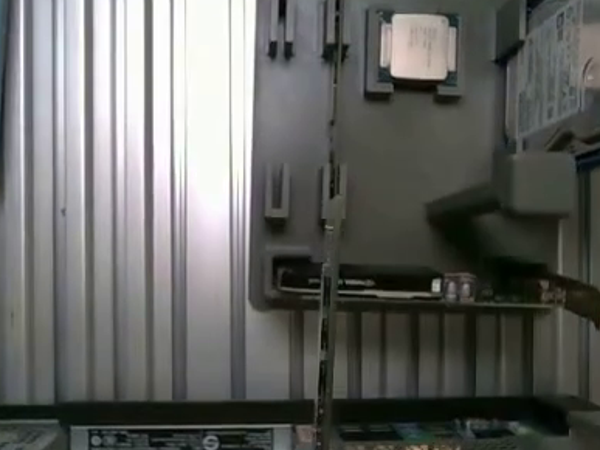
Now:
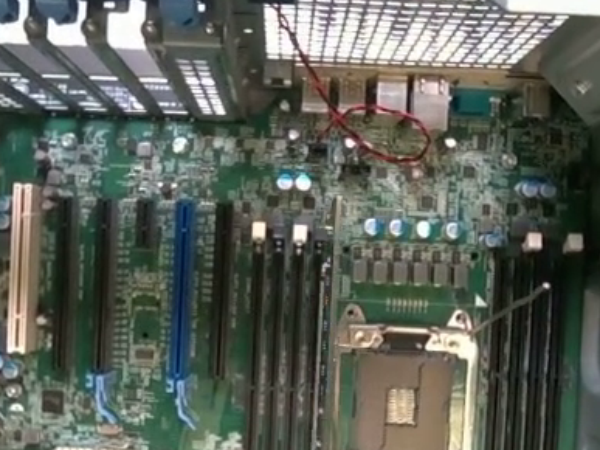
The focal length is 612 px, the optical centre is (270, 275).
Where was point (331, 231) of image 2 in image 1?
out of view
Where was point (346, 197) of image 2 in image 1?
out of view
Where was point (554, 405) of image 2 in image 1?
out of view
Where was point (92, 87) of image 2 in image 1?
out of view
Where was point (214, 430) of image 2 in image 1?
out of view
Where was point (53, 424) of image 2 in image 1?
out of view
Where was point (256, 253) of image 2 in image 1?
out of view
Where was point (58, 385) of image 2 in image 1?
out of view
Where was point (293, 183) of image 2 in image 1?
out of view
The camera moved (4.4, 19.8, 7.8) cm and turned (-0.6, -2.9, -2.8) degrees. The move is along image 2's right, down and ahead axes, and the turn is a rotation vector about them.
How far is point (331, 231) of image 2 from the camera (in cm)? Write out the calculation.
Same point in image 1: out of view, so can't triangulate
Depth ≈ 30.6 cm
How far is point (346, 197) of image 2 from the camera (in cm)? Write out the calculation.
Same point in image 1: out of view, so can't triangulate
Depth ≈ 31.9 cm
